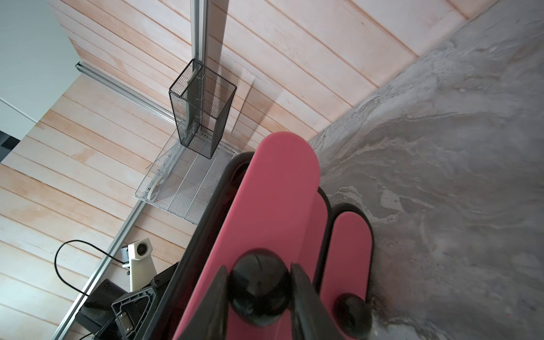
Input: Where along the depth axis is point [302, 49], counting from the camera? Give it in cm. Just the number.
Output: 41
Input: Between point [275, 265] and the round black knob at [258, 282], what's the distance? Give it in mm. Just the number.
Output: 10
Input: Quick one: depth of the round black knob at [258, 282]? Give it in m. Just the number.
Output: 0.08
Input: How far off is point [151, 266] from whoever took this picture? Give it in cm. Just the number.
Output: 37
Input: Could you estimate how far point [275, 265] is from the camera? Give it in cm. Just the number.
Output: 9
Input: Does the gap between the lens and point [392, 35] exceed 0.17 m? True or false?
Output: true
